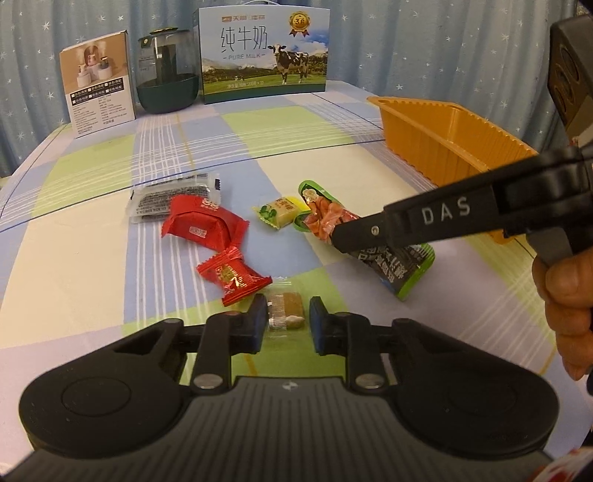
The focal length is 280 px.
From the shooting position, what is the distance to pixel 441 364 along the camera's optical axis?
6.1 centimetres

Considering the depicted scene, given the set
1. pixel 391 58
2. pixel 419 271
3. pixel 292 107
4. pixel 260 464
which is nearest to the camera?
pixel 260 464

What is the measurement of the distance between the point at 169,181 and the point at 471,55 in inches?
42.15

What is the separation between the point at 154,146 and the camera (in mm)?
337

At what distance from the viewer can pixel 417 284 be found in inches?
7.43

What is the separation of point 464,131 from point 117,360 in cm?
51.0

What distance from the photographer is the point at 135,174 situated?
0.286 meters

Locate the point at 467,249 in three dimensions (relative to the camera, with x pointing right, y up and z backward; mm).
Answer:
(162, -13, -216)

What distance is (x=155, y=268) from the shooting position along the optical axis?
19.0 cm

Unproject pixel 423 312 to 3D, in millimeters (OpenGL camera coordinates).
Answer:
(92, -53, -171)

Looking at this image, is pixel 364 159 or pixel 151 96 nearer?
pixel 364 159

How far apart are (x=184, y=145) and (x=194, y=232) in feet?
0.633

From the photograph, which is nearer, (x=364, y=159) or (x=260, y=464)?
(x=260, y=464)

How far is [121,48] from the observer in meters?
0.339

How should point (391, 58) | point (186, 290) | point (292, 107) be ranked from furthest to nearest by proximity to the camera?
point (391, 58) → point (292, 107) → point (186, 290)

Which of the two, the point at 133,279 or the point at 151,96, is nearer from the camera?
the point at 133,279

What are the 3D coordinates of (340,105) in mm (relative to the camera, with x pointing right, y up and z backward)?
(99, 250, -488)

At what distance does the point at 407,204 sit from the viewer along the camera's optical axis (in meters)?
0.099

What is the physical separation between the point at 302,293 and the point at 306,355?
4.4cm

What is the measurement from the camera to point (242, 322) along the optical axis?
10.0 centimetres

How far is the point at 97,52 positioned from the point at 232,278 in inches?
19.15

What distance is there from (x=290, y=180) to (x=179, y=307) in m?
0.172

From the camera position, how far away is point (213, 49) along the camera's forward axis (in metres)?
0.417
